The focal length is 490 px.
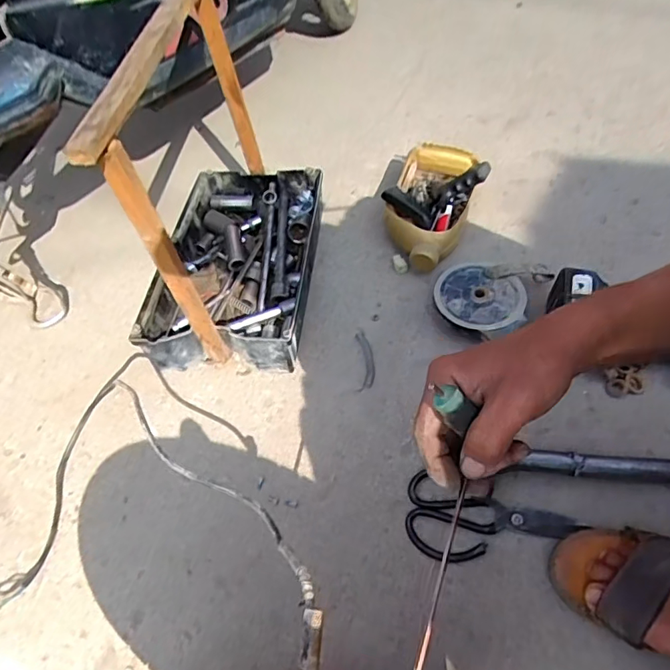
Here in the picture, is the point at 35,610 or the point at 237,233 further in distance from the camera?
the point at 237,233

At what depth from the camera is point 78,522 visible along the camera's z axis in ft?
1.910

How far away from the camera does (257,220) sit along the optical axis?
0.782 meters

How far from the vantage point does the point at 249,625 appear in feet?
1.660

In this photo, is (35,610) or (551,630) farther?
(35,610)

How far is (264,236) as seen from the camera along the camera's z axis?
75.9cm

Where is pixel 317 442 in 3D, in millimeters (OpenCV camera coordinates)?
(-22, 136, 618)

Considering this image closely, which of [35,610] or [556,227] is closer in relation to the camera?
[35,610]

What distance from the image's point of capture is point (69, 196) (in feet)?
3.034

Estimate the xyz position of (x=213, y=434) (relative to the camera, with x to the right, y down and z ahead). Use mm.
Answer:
(-156, 128, 633)

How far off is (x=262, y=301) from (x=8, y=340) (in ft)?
1.271

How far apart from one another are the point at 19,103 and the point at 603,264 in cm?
77.8

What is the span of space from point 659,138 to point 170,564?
914mm

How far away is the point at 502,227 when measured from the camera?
749mm

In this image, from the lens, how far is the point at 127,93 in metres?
0.442

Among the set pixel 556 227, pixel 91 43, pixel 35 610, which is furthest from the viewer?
pixel 556 227

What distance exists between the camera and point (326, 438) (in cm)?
62.1

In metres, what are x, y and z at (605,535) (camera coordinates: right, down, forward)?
(0.277, 0.206, 0.503)

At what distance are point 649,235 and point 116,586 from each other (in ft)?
2.758

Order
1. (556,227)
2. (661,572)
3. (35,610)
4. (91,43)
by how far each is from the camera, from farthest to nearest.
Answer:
(556,227) > (91,43) > (35,610) > (661,572)

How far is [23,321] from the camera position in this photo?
75.0 cm

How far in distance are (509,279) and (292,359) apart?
0.318 meters

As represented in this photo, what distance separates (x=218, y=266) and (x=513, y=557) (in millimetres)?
564
